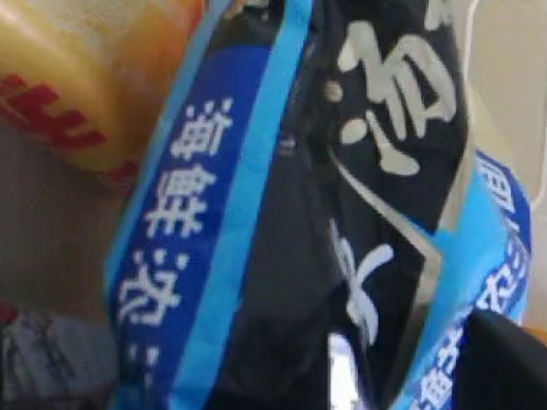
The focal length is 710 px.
Which is nearest the camera out of the point at 145,236 and the point at 386,254? Answer: the point at 145,236
Next: the point at 7,155 or the point at 491,0, which is closer to the camera? Answer: the point at 7,155
Of the two, the point at 276,270 and the point at 383,370, which one is farther back? Answer: the point at 383,370
